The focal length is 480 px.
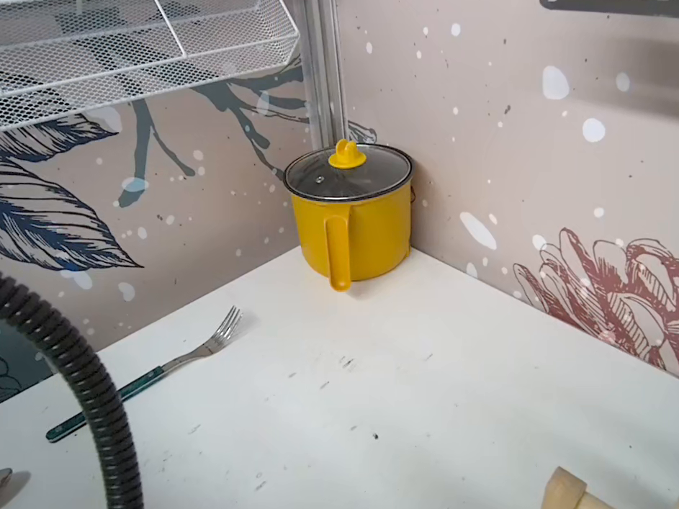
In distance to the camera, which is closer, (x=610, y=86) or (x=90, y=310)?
(x=610, y=86)

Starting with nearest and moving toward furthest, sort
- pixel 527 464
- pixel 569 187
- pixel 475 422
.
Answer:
pixel 527 464
pixel 475 422
pixel 569 187

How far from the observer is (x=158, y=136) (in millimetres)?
636

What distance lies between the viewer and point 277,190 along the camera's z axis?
30.40 inches

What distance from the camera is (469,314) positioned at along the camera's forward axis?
576 mm

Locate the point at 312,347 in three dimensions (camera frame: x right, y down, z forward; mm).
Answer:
(-28, 100, 561)

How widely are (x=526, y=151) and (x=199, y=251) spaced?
0.46 metres

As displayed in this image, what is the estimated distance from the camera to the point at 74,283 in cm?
62.7

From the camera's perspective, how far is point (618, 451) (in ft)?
1.33

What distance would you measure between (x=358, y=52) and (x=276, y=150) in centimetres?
17.9

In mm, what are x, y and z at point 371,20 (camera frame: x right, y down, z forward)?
(45, -287, 653)

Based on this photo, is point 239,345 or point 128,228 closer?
point 239,345

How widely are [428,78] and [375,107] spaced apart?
4.28 inches

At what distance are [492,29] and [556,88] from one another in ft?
0.31

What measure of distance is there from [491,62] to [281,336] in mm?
380

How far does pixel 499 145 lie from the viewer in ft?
1.87

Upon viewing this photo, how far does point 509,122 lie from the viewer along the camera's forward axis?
0.55 metres

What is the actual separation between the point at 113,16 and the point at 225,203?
0.26 metres

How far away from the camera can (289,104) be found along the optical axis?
2.422 feet

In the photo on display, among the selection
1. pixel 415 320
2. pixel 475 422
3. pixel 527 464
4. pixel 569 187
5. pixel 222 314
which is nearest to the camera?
pixel 527 464

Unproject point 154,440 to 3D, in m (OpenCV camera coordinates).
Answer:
(-0.176, 0.168, 0.481)

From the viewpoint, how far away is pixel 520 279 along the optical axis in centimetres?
61.2

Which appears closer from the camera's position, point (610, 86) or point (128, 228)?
point (610, 86)
